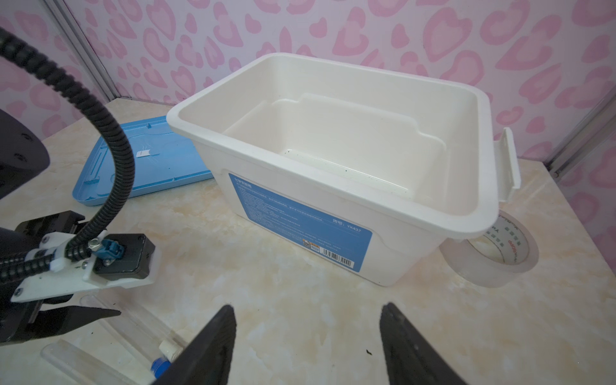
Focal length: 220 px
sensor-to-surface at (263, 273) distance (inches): 11.9
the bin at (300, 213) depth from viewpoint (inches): 9.7
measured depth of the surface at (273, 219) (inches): 11.6
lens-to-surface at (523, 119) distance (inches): 16.9
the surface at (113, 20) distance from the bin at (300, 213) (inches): 27.6
